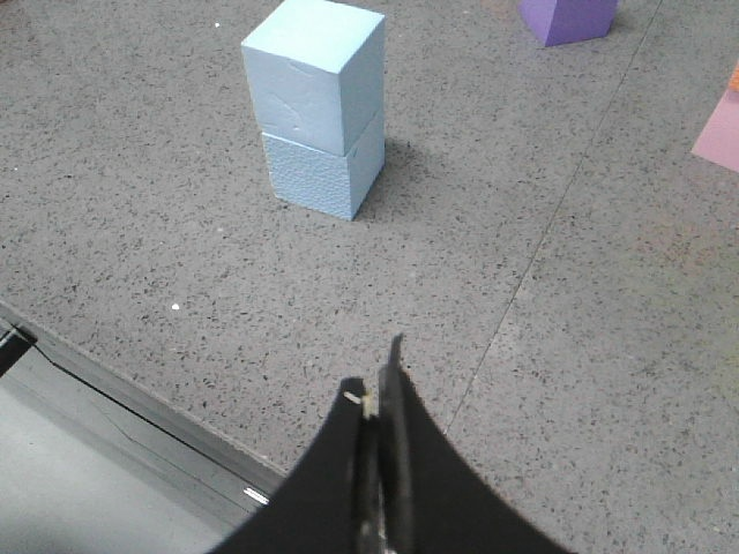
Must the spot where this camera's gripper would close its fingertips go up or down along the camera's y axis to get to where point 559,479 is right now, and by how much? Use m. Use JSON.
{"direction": "down", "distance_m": 0.077}

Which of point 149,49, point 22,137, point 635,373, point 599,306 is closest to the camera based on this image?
point 635,373

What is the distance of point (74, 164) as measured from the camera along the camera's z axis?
421 mm

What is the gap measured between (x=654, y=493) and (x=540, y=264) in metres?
0.14

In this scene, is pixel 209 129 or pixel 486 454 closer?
pixel 486 454

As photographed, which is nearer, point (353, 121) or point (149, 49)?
point (353, 121)

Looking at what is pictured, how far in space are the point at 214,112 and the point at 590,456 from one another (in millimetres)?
360

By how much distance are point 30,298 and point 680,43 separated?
1.803 ft

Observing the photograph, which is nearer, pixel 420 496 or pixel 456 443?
pixel 420 496

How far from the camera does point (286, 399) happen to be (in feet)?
1.03

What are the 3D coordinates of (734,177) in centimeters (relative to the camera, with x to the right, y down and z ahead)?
(26.4, -6.2, 41.0)

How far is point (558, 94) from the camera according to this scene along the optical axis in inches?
18.29

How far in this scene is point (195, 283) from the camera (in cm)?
35.9

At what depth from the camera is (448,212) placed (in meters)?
0.39

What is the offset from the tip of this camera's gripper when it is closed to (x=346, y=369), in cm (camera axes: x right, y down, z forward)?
(-1.4, 2.9, 20.7)

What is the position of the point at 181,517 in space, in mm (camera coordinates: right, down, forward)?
(-315, 435, 982)

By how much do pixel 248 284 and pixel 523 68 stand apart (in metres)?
0.30

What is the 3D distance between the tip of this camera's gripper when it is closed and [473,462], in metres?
0.20

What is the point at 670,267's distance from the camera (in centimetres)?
36.4

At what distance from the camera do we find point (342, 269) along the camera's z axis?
36.5cm

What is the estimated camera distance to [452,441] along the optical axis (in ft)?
0.98

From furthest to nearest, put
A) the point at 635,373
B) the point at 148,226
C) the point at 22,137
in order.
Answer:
the point at 22,137, the point at 148,226, the point at 635,373

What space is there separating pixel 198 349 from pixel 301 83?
162 millimetres

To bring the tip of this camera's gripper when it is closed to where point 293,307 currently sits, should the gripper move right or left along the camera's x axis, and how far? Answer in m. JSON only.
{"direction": "left", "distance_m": 0.047}

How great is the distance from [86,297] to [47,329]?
28 millimetres

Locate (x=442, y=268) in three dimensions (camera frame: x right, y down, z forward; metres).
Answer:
(0.049, 0.003, 0.365)

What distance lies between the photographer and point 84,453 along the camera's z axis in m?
1.05
